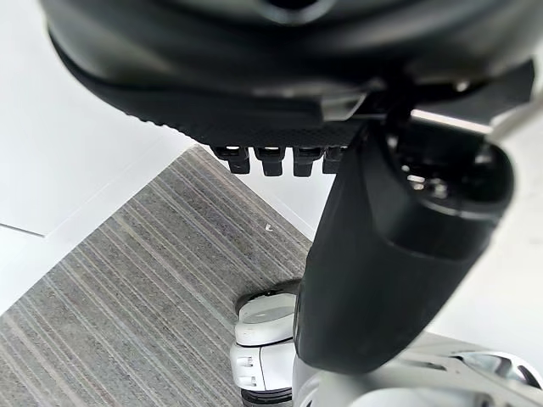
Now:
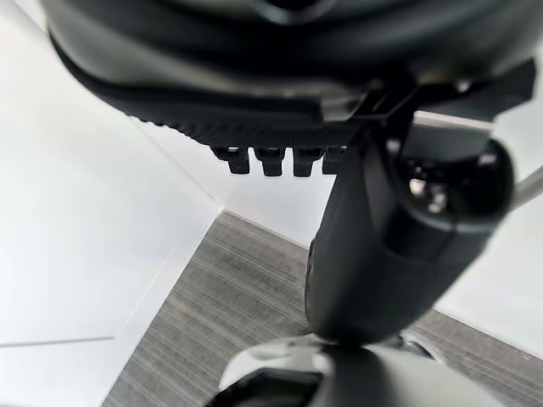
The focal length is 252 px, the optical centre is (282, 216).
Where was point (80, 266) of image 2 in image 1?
[23, 139]
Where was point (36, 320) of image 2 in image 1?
out of view
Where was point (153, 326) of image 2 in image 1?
[91, 239]
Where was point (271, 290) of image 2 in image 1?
[225, 236]
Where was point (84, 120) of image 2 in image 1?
out of view
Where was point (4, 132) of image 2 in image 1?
out of view
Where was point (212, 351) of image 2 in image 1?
[149, 279]
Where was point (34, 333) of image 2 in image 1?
out of view
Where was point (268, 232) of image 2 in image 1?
[239, 180]
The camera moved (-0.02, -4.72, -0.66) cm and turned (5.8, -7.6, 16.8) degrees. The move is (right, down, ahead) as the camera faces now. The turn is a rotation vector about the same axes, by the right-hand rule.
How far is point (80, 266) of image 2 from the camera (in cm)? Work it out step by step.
In image 1: (23, 139)
Lens distortion: small
With the camera's turn undone = (23, 139) rotated by (-5.8, 7.6, -16.8) degrees = (80, 236)
Parallax in y = 236 - 266 = -30 px
Pixels from centre = 236 - 216 = 20 px
Depth = (focal length * move down - pixels from centre * move ahead) / parallax = (252 * (-4.72) - 20 * (-0.66)) / (-30) = (-1189.44 - (-13.2)) / (-30) = -1176.24 / (-30) = 39.2 cm
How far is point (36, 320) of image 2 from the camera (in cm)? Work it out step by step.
In image 1: out of view, so can't triangulate
Depth: about 37.2 cm
